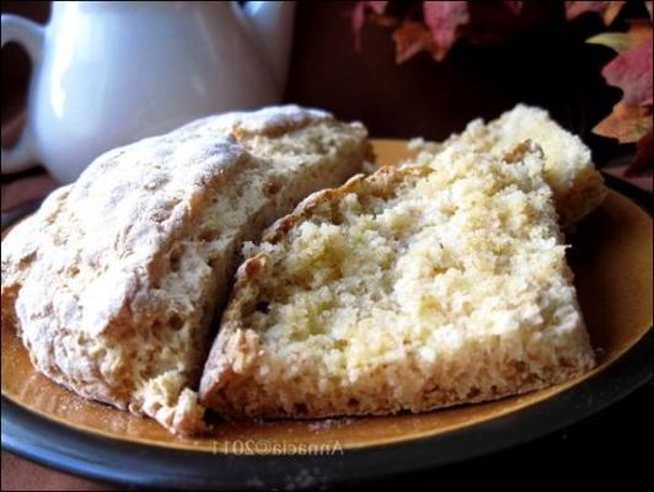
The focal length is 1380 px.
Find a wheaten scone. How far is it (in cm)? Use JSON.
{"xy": [403, 297], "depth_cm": 30.0}
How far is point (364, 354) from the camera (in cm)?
28.5
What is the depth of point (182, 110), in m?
0.439
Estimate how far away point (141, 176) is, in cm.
32.2
